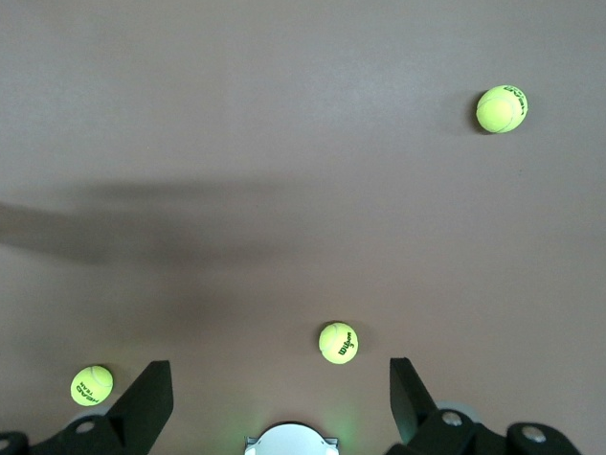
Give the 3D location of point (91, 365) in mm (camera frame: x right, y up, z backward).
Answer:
(-410, -267, -712)

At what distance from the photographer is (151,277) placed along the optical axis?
66.1 centimetres

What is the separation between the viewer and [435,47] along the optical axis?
1.805ft

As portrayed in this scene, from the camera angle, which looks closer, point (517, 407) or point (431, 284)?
point (431, 284)

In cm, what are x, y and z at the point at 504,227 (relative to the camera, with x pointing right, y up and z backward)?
(34.0, 0.0, -62.0)

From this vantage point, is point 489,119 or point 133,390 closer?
point 133,390

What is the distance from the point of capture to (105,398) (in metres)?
0.73

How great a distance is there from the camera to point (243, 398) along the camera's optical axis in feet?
2.37

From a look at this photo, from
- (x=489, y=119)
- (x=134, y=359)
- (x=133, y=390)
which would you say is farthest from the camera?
(x=134, y=359)

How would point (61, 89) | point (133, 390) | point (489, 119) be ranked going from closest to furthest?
point (133, 390)
point (489, 119)
point (61, 89)

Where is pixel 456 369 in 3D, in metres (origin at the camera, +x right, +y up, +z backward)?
(0.290, -0.269, -0.694)

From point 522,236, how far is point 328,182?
0.34 m

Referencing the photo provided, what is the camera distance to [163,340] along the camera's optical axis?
0.69 metres

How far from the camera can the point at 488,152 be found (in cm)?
58.9

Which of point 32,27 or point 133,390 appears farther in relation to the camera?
point 32,27

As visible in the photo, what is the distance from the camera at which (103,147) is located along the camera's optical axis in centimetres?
60.3

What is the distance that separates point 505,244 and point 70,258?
76.1cm

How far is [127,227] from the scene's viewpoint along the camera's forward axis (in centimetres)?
63.8

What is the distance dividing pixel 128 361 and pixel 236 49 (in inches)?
23.46

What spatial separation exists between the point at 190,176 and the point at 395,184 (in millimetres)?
337

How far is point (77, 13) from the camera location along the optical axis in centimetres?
55.3

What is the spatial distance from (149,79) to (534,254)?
2.286 feet

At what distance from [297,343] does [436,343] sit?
0.844ft
